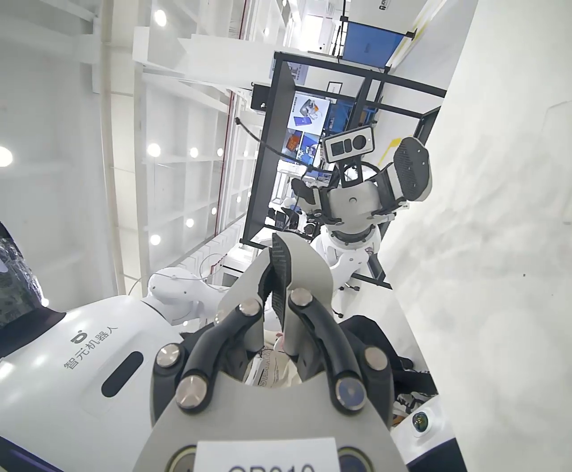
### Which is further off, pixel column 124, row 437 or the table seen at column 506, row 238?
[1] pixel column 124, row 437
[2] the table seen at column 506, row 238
1

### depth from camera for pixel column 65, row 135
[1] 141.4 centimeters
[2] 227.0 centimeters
2

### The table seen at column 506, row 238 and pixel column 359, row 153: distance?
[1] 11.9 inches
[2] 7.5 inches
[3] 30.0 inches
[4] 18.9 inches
2

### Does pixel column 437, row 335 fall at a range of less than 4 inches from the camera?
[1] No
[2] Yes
1

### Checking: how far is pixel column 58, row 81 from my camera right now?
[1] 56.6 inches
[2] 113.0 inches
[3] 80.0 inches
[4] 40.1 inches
3

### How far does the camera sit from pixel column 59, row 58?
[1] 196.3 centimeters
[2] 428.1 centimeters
1

